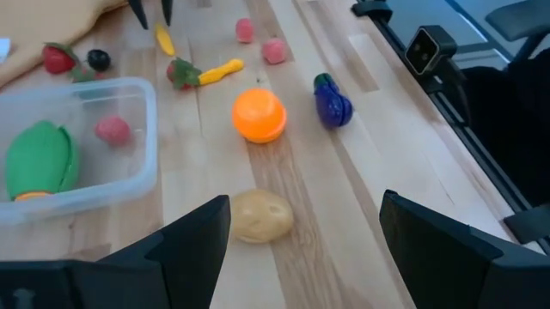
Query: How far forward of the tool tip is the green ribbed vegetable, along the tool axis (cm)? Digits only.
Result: 12.5
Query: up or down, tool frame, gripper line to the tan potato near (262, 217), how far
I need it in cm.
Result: 6.3 down
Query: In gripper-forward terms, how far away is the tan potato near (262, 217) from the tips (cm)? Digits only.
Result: 9.3
